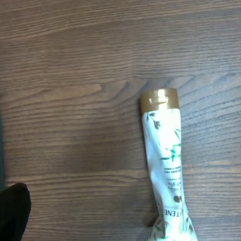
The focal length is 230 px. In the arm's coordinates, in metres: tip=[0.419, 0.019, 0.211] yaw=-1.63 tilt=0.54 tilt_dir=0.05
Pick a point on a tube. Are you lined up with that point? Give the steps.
Tube: at (164, 165)
Going straight down, the gripper lands at: (152, 157)
Gap right in the image ≈ 0.014 m
Gap up in the image ≈ -0.008 m
Image right, in the arm's axes = (cos(yaw), sin(yaw)) = (cos(-1.63), sin(-1.63)) = (-0.059, -0.998)
Image up, in the arm's axes = (-sin(yaw), cos(yaw)) = (0.998, -0.059)
Move = gap right × image right + gap up × image up = 0.014 × (-0.059, -0.998) + (-0.008) × (0.998, -0.059) = (-0.009, -0.013) m
Target = tip + move = (0.419, 0.019) + (-0.009, -0.013) = (0.410, 0.006) m
Length of the move = √((-0.009)² + (-0.013)²) = 0.016 m
Lined up (within 0.02 m)? 0.016 < 0.02, so yes
